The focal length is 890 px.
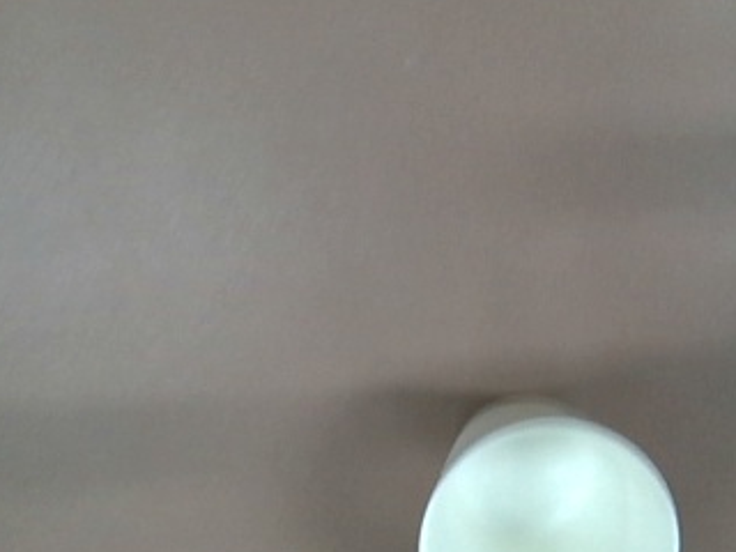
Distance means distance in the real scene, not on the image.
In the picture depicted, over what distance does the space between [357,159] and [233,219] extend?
0.051m

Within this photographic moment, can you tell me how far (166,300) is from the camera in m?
0.344

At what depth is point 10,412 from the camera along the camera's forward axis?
0.351 m

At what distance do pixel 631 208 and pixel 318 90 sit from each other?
12.4cm

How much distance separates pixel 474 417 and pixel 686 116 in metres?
0.138

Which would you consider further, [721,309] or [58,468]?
[58,468]

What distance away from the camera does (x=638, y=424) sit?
0.333 meters

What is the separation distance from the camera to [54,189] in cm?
34.4

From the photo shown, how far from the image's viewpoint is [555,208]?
0.330 metres

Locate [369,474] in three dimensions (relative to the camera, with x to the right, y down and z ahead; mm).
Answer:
(1, 76, 343)

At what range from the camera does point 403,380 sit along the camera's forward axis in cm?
33.9

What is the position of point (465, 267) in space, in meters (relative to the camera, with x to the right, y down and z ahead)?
(0.037, -0.003, 0.334)

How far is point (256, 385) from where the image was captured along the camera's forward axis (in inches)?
13.52

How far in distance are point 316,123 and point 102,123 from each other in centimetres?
7.9

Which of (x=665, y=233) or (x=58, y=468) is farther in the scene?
(x=58, y=468)

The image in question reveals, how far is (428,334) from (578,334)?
0.186ft

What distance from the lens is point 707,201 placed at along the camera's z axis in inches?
12.81

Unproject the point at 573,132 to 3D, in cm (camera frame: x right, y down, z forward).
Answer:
(7.7, -5.3, 32.7)

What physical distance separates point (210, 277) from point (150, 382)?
0.047m

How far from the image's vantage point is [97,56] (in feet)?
1.114
